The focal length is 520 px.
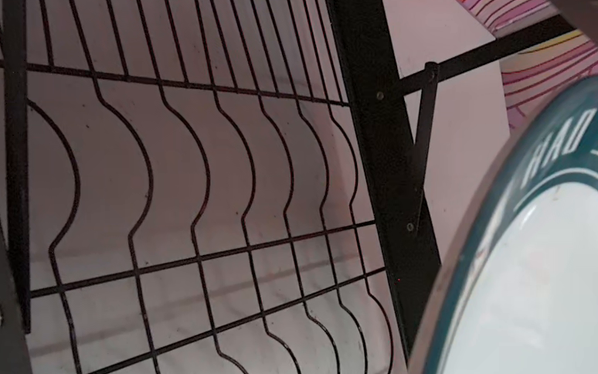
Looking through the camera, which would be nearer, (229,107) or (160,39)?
(160,39)

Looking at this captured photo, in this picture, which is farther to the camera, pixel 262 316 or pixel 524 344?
pixel 262 316

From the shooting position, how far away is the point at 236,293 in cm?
28.7

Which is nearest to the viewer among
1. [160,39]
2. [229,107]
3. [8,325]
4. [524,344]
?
[524,344]

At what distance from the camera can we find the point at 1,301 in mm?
178

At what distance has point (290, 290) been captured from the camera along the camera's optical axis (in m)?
0.32

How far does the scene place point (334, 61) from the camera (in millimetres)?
426

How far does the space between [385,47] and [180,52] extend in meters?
0.17

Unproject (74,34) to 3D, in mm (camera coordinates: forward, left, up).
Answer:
(261, 97, 61)

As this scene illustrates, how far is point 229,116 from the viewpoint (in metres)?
0.32

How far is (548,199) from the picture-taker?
0.13 metres

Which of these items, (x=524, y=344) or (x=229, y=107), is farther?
(x=229, y=107)

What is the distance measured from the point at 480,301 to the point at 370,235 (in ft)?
0.94

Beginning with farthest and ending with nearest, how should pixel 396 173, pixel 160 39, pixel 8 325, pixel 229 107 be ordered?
pixel 396 173 → pixel 229 107 → pixel 160 39 → pixel 8 325

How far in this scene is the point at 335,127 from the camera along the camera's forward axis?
40.3 cm

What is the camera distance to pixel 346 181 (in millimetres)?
396

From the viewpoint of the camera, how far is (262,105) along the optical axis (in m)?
0.34

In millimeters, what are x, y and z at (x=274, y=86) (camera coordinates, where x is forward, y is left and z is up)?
(359, 13, 60)

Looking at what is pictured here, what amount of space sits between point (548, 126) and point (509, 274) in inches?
1.44

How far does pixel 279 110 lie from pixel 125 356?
17.7 centimetres

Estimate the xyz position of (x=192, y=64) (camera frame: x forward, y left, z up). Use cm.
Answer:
(30.6, 5.5, 6.0)

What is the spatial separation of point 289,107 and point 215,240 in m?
0.12

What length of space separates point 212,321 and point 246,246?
46mm
